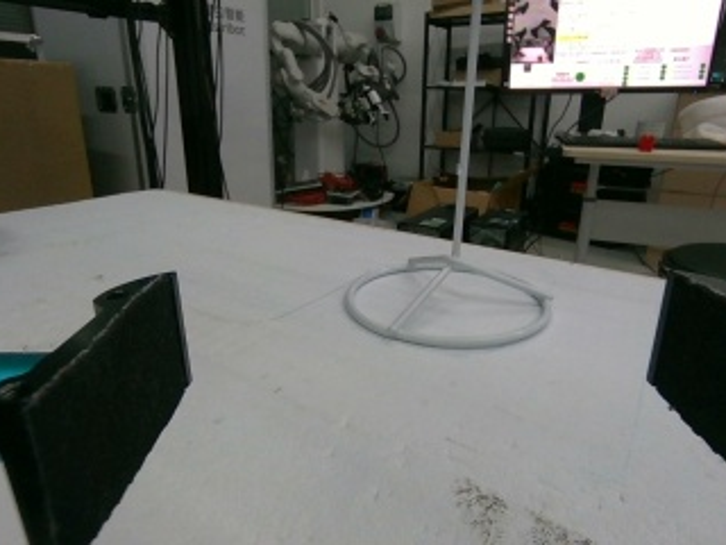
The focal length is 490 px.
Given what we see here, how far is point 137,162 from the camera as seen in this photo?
2.190 meters

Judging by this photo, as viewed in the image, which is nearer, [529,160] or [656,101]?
[656,101]

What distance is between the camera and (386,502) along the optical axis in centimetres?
17.3

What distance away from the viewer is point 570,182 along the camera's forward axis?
2.795 meters

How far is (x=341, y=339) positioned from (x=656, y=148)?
138.1 centimetres

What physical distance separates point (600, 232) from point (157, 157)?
1.496 m

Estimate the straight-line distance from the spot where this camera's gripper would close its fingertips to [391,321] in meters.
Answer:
0.203

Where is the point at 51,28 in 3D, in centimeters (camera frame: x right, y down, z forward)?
(-139.2, -109.0, 219.0)

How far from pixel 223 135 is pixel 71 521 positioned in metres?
2.560

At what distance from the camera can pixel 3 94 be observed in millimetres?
1671

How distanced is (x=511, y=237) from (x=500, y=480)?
1738mm

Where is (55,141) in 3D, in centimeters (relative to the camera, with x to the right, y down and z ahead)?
(-114.1, -48.5, 182.5)

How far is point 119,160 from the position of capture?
2.267 metres

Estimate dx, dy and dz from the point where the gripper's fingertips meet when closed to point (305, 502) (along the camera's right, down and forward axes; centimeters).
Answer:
(-3.0, 7.5, 6.1)

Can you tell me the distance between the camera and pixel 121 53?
81.27 inches

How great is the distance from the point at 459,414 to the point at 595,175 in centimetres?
170.1

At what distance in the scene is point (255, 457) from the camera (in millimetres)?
195

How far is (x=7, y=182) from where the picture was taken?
1727 mm

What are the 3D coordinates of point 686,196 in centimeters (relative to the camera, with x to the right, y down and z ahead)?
(143.2, -33.7, 216.0)

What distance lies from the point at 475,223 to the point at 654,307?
1545 millimetres

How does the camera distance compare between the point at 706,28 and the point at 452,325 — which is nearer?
the point at 452,325

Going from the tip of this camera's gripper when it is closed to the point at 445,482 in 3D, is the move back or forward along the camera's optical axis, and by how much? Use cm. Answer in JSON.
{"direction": "forward", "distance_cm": 7.0}

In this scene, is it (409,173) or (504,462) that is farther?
(409,173)

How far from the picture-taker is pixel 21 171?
1.753 m

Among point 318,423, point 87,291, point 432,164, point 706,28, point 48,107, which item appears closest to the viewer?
point 318,423

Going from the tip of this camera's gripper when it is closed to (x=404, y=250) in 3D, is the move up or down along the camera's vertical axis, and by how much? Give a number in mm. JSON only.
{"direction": "up", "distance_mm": 26}

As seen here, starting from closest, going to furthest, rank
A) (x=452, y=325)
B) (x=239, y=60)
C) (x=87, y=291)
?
1. (x=452, y=325)
2. (x=87, y=291)
3. (x=239, y=60)
